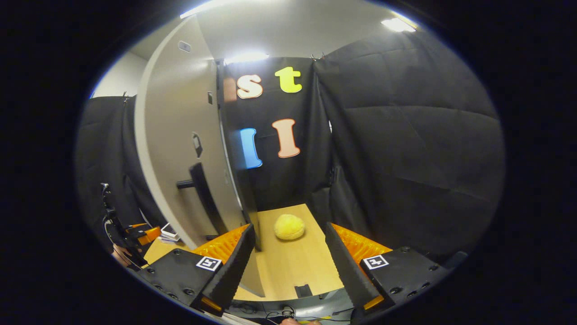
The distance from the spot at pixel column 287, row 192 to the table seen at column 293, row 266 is 63.7 cm.
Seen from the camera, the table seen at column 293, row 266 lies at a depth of 49.8 cm.
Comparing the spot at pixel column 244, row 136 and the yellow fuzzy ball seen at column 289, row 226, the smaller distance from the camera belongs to the yellow fuzzy ball seen at column 289, row 226.
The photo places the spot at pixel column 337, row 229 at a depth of 12.5 cm.
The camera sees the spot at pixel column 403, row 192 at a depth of 48.2 cm.
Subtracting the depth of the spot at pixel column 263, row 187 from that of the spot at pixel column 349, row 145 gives -21.1 cm.
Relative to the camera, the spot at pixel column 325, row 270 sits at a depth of 44.4 cm.
